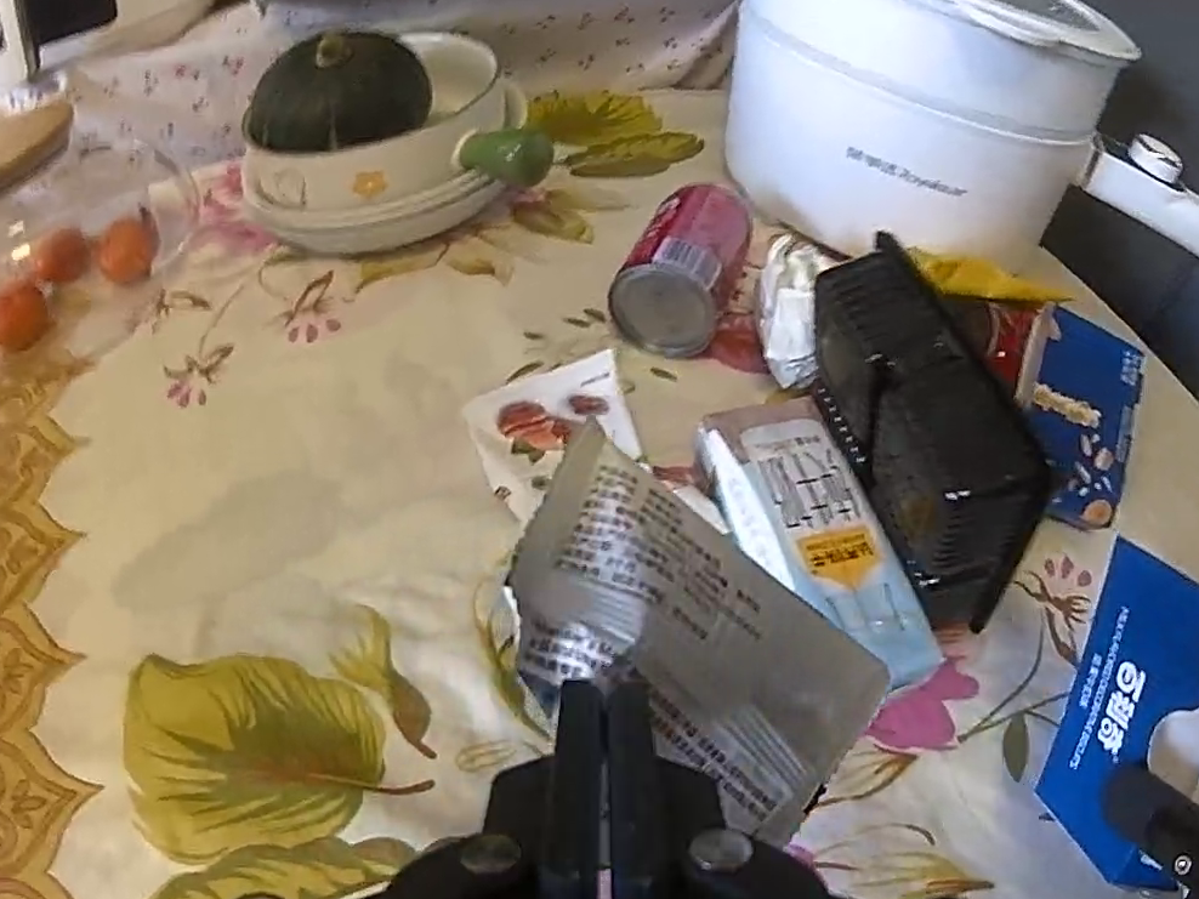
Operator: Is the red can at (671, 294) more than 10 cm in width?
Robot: No.
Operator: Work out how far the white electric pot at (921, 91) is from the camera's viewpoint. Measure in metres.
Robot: Roughly 0.285 m from the viewpoint.
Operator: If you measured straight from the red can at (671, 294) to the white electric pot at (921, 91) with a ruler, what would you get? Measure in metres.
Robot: My estimate is 0.162 m.
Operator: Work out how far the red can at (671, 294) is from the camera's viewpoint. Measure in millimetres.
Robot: Estimated at 311 mm.
